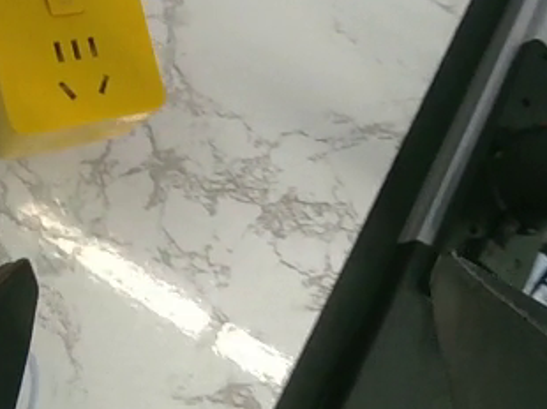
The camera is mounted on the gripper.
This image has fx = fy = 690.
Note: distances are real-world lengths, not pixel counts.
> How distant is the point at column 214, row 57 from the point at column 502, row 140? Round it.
8 in
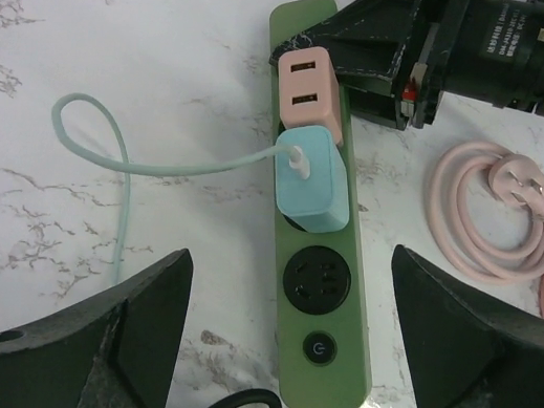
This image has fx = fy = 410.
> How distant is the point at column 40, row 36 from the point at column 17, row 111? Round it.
2 in
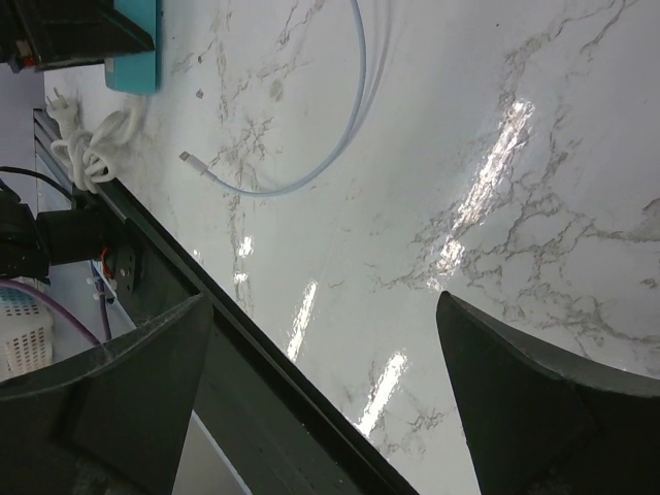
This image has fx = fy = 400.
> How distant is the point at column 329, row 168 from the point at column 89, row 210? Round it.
15 in
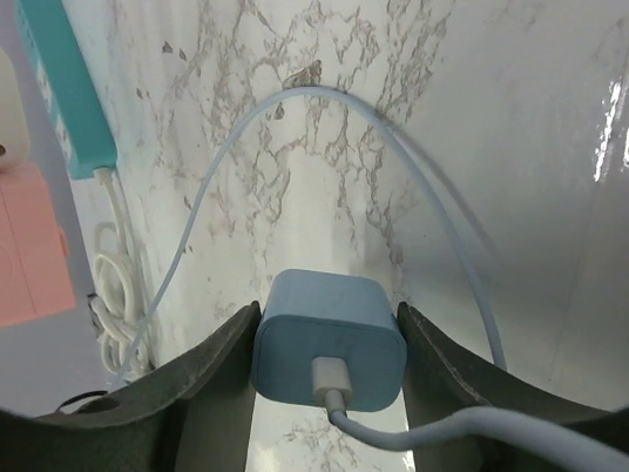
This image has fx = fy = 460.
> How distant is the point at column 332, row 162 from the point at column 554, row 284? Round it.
4 in
